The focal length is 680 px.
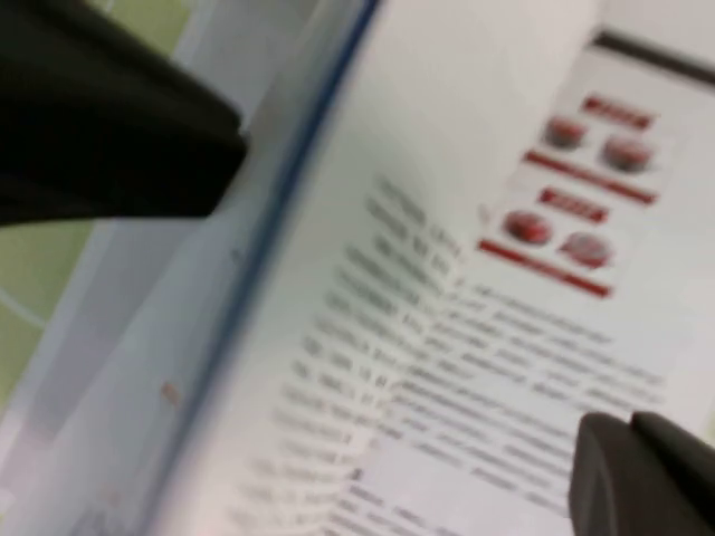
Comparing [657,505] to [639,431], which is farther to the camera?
[639,431]

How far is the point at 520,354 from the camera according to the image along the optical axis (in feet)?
0.733

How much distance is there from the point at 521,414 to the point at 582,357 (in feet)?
0.089

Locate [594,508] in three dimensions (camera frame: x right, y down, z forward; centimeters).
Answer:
(3.7, 3.5, 10.6)

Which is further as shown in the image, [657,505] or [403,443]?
[403,443]

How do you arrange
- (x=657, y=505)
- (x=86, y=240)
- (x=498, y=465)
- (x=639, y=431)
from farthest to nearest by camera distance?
(x=86, y=240)
(x=498, y=465)
(x=639, y=431)
(x=657, y=505)

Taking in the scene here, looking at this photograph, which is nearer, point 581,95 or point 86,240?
point 581,95

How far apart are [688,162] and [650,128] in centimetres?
1.6

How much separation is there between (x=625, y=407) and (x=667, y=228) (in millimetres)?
59

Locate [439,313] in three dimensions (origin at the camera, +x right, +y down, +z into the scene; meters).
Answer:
(0.028, 0.010, 0.227)

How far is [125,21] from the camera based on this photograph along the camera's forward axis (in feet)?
0.838

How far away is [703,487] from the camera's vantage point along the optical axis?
0.091 m

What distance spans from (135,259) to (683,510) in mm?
207

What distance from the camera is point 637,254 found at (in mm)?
222

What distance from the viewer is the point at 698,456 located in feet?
0.322

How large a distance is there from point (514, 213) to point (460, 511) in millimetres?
100

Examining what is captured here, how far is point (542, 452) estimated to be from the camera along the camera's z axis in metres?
0.220

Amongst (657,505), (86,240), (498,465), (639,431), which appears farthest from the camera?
(86,240)

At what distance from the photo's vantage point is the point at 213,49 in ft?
0.810

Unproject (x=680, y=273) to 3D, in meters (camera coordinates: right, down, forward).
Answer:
(0.104, -0.003, 0.219)

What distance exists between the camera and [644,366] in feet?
0.717

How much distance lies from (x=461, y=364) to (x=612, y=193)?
7.5cm

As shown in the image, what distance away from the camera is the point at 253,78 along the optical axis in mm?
243
